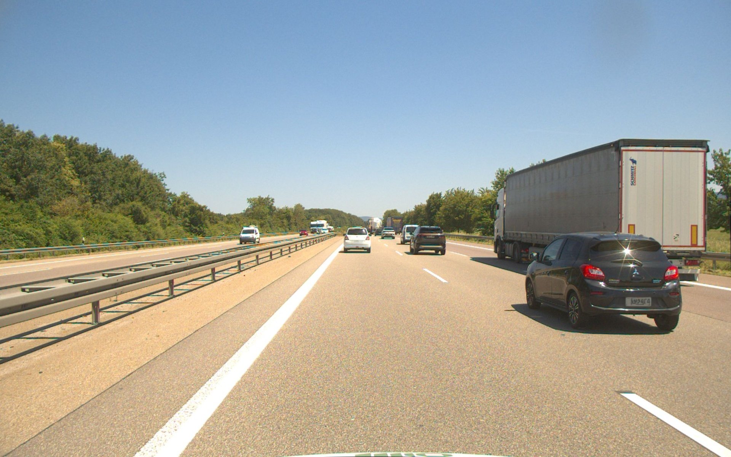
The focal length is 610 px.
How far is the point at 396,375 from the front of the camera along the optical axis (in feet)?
21.0

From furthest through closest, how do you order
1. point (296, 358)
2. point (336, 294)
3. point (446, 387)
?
point (336, 294) → point (296, 358) → point (446, 387)

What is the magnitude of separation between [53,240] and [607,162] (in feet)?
150

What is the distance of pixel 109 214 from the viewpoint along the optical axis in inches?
2800

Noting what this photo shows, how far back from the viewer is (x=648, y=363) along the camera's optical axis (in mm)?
7195

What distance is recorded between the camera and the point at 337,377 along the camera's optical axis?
6.34m

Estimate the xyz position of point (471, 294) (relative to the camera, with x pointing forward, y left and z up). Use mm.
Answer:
(14398, -2347, -1548)

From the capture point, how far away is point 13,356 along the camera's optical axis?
7.40 metres

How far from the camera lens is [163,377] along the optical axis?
6325 mm

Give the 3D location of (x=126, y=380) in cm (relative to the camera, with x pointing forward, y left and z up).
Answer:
(611, 244, -147)

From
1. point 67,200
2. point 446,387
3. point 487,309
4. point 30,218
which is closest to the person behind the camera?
point 446,387

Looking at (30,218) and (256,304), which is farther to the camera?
(30,218)

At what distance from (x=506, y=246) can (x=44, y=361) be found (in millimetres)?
26075

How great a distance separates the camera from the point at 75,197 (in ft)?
227

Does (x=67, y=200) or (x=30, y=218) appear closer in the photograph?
(x=30, y=218)

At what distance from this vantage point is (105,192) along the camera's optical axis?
7555 centimetres

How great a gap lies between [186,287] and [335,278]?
4829 mm

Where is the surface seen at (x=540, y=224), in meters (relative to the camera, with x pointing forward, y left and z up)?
(25.12, -6.92, 0.02)

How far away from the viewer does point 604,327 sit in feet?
28.7

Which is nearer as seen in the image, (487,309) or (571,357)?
(571,357)

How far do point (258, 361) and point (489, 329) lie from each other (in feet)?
12.6

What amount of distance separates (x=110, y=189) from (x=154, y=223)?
8364mm

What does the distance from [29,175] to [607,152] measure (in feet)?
251
